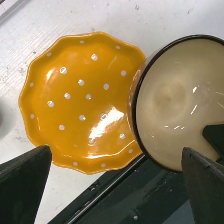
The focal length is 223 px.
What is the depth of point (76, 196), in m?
0.397
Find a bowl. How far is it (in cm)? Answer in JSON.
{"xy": [183, 97], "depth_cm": 25.9}
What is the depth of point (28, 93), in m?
0.290
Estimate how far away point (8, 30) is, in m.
0.313
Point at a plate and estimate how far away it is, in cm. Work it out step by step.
Pixel: (76, 102)
Edges: (77, 171), (84, 33)
Span in pixels = √((84 − 77)² + (171 − 33)²) = 138 px
True span ≈ 18.9 cm
Distance = focal length × true span ÷ span in pixels = 223 × 18.9 ÷ 138 = 30.5 cm
